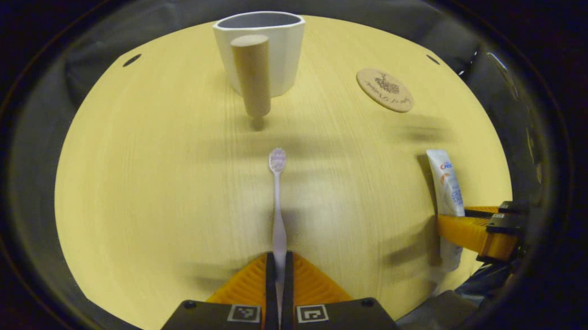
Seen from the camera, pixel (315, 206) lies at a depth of 15.6 cm.
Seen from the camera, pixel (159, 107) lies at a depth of 17.6 cm.
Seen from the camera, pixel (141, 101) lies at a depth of 17.8 cm.
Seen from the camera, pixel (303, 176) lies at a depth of 16.5 cm.
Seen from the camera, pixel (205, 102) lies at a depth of 18.2 cm.
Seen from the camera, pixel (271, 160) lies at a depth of 16.3 cm.
